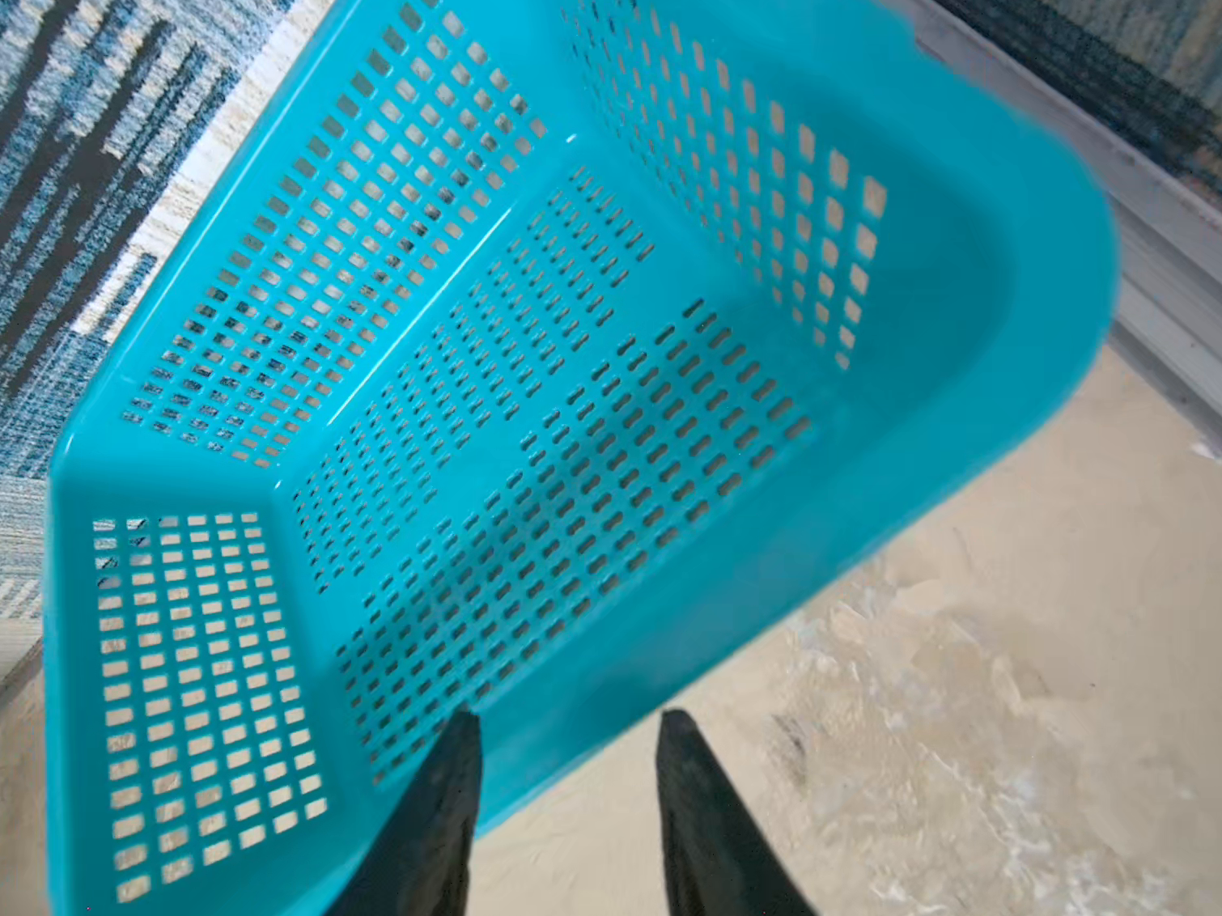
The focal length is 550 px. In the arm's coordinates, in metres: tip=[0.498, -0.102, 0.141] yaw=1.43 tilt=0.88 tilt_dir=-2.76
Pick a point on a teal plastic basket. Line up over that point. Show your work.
Teal plastic basket: pixel (629, 283)
Going straight down, the gripper lands at: (610, 733)
Gap right in the image ≈ -0.037 m, ignoring height (the point only appears right of the landing spot because of the viewpoint)
Gap up in the image ≈ 0.151 m
Image right, in the arm's axes = (cos(yaw), sin(yaw)) = (cos(1.43), sin(1.43)) = (0.140, 0.990)
Image up, in the arm's axes = (-sin(yaw), cos(yaw)) = (-0.990, 0.140)
Move = gap right · image right + gap up · image up = -0.037 · (0.140, 0.990) + 0.151 · (-0.990, 0.140) = (-0.155, -0.015) m
New position = tip + move = (0.498, -0.102) + (-0.155, -0.015) = (0.343, -0.117) m
Length of the move = √((-0.155)² + (-0.015)²) = 0.156 m
Lined up to begin with (within 0.02 m)? 0.156 ≥ 0.02, so no
